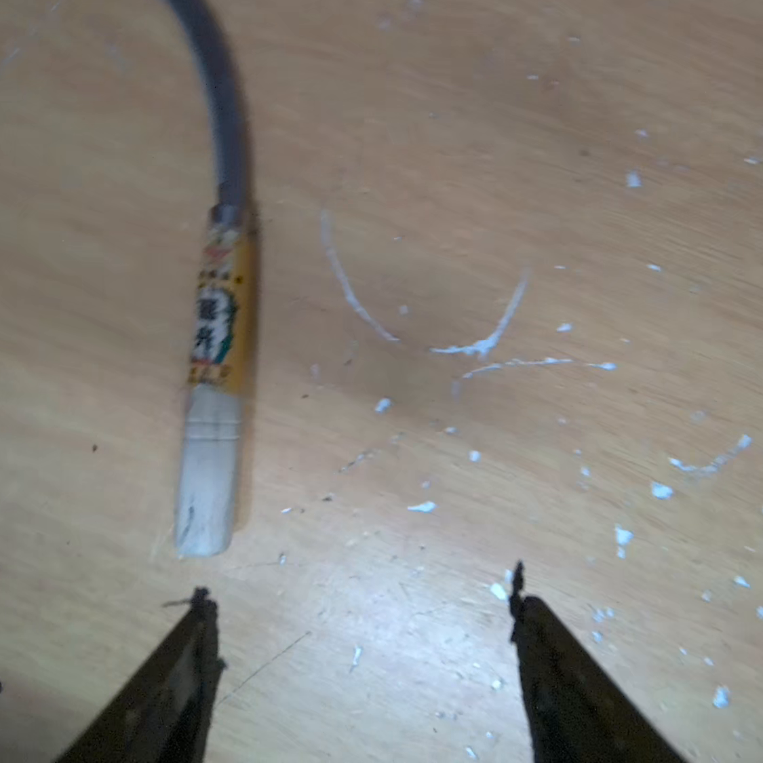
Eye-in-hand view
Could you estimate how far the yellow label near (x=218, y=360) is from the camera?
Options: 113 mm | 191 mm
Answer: 191 mm
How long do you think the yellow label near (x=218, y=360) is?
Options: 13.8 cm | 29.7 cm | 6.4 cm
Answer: 6.4 cm
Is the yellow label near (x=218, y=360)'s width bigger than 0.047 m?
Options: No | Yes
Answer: No
